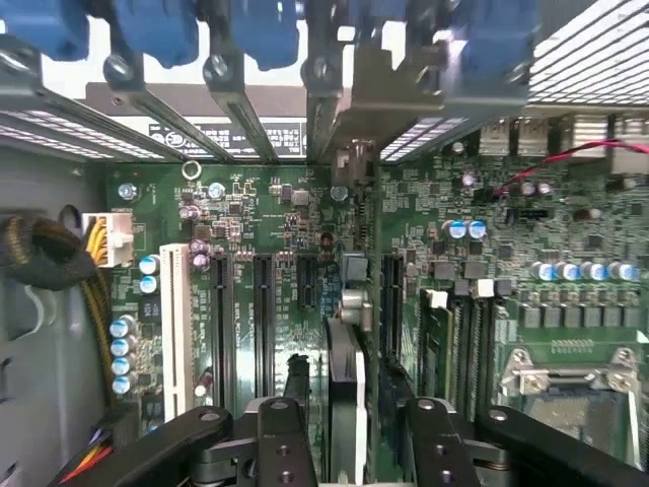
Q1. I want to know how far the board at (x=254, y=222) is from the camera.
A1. Estimated at 19.1 centimetres.

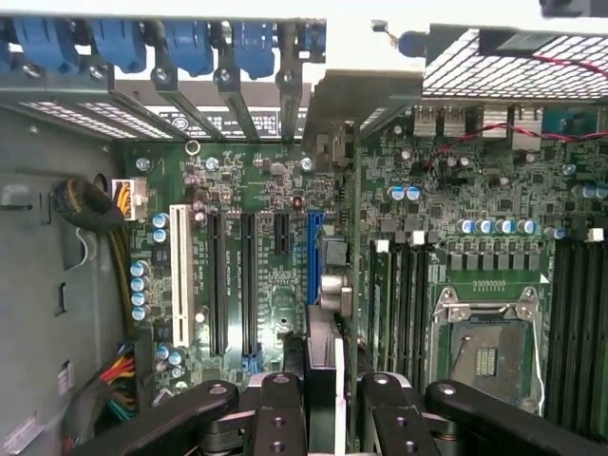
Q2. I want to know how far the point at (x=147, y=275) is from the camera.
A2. Estimated at 23.1 centimetres.

